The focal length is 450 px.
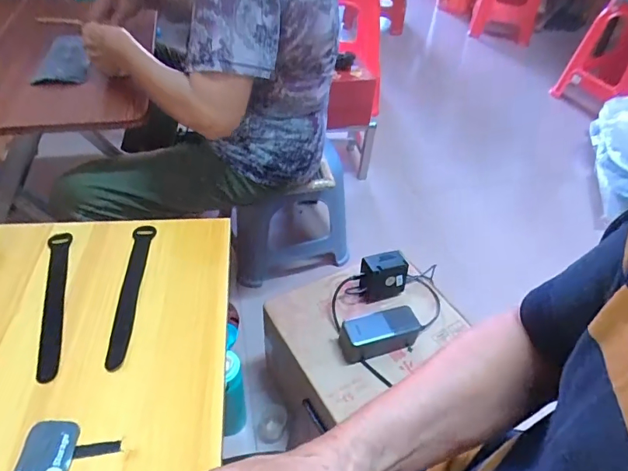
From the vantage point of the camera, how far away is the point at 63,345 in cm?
45.2

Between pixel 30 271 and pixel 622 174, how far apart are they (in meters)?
1.605

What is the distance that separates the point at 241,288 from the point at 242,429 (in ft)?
1.118

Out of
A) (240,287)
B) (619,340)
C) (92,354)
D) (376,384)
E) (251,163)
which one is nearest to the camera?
(619,340)

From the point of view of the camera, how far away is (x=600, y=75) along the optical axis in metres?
2.065

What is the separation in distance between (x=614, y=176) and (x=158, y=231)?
1465 millimetres

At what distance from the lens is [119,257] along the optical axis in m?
0.538

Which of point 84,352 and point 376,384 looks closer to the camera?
point 84,352

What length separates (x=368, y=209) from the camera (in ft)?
5.519

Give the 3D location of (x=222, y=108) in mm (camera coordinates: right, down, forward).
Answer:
(-131, -183, 657)

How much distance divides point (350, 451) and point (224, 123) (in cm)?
51.5

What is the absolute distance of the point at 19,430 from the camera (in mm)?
393

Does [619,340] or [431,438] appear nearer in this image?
[619,340]

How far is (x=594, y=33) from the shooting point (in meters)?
1.827

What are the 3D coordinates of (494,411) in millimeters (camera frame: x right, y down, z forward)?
(138, 134, 339)

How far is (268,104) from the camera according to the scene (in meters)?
0.775

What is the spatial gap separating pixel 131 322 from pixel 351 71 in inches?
38.48

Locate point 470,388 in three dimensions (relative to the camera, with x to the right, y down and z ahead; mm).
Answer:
(116, 113, 331)

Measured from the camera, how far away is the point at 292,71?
75.0cm

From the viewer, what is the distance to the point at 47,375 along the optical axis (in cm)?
43.0

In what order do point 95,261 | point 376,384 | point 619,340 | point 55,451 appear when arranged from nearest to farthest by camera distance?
point 619,340 < point 55,451 < point 95,261 < point 376,384

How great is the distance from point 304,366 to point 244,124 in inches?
16.83
